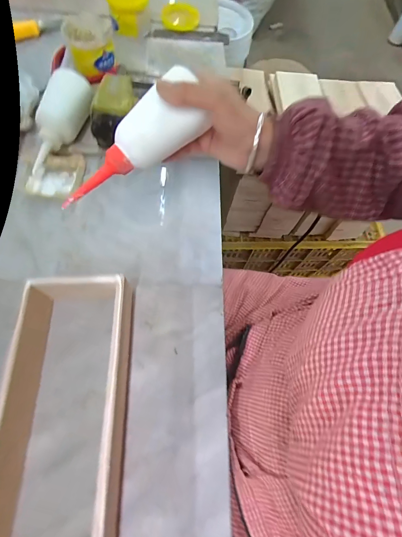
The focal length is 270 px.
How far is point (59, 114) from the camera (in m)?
0.380
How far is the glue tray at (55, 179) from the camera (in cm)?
39.7
